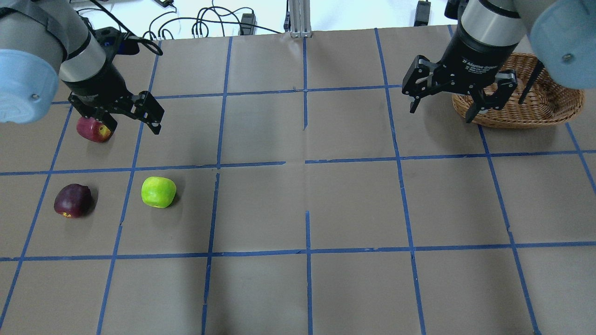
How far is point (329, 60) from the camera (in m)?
1.03
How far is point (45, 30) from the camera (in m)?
0.37
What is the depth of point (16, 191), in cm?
90.0
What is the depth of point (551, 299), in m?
0.72
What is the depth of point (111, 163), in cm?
91.2
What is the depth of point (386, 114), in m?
0.94
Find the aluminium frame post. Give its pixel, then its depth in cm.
(300, 10), 97.1 cm
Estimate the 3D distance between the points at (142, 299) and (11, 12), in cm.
63.3
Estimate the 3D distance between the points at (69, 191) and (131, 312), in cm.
33.7
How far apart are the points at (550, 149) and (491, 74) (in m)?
0.61
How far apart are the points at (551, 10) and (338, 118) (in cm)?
69.1
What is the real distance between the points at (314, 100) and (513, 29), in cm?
63.4
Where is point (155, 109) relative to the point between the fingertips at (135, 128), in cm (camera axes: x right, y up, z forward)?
6.4, 2.9, -5.4
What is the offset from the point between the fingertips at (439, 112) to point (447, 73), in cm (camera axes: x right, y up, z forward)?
-2.9, 4.1, -9.1
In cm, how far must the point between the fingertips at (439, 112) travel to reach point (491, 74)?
13.3
